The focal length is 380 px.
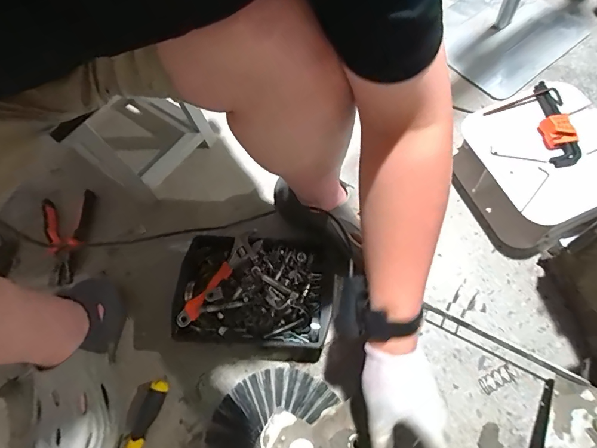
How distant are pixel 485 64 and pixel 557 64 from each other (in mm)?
155

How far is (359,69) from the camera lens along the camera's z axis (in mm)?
273

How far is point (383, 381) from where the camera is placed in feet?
1.359

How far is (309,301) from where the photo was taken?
0.630 m

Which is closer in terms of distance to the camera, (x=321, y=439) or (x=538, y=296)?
(x=321, y=439)

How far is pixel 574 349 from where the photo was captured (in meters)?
0.591

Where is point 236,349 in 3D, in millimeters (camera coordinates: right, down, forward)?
(-101, 210, 677)

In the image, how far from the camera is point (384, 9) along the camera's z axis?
234 mm

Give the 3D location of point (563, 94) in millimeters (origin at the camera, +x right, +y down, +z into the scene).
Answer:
(491, -240, 653)

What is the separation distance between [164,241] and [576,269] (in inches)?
28.73

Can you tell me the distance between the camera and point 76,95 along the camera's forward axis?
1.508 ft

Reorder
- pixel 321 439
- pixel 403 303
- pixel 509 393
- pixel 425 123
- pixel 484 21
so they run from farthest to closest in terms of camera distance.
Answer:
1. pixel 484 21
2. pixel 509 393
3. pixel 321 439
4. pixel 403 303
5. pixel 425 123

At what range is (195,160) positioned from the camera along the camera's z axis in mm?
836

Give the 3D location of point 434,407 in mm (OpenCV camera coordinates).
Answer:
(154, 204, 430)

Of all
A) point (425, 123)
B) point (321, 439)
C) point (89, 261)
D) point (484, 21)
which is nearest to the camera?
point (425, 123)

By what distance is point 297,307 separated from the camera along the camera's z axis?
2.059 ft

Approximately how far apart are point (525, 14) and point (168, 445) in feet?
3.837

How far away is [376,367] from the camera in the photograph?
41.6 cm

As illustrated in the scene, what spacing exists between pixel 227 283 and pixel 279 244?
107mm

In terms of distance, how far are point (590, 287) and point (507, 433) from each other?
251 mm

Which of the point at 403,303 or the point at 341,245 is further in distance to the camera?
the point at 341,245

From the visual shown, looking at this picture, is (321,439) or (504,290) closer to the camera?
(321,439)

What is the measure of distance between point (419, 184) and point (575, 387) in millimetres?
439
